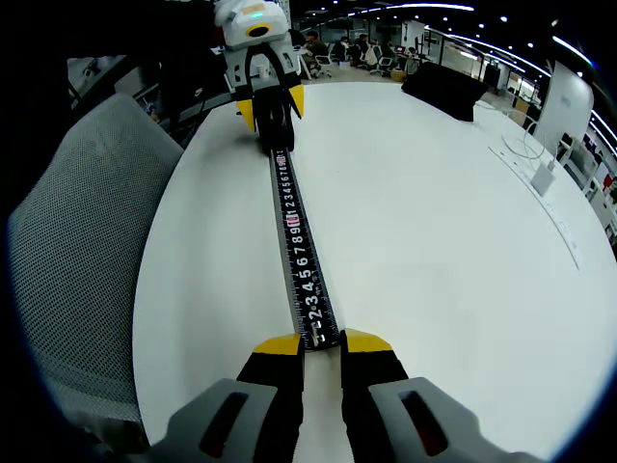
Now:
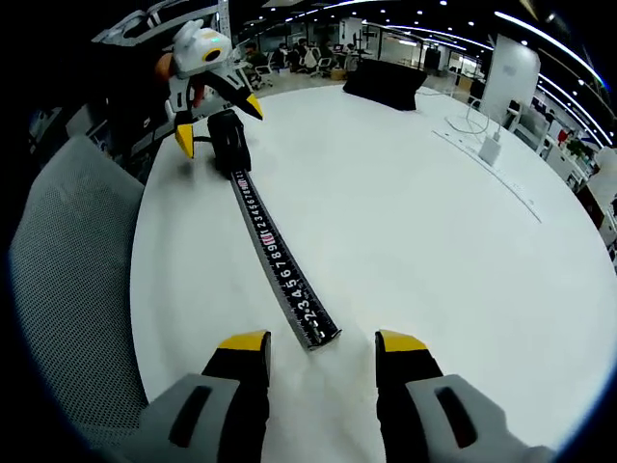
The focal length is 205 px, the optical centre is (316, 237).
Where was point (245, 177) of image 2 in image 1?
[285, 153]
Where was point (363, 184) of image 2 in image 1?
[409, 187]
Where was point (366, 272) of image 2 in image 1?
[393, 283]
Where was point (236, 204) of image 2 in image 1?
[269, 180]
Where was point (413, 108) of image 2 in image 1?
[470, 119]
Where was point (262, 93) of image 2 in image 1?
[320, 81]
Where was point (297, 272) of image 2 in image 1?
[314, 263]
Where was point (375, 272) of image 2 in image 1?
[403, 285]
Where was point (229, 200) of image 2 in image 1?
[265, 176]
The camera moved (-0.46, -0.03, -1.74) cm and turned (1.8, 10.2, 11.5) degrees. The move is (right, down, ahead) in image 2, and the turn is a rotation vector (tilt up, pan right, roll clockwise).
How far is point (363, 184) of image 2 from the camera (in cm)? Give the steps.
In image 1: (409, 187)
Lens distortion: too large to triangulate
Depth ≈ 23.5 cm
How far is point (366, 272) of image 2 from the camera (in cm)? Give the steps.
In image 1: (393, 283)
Lens distortion: small
With the camera's turn undone = (393, 283) rotated by (-1.8, -10.2, -11.5) degrees = (362, 275)
Parallax in x = 362 − 366 = -4 px, too small to triangulate
Depth ≈ 16.8 cm
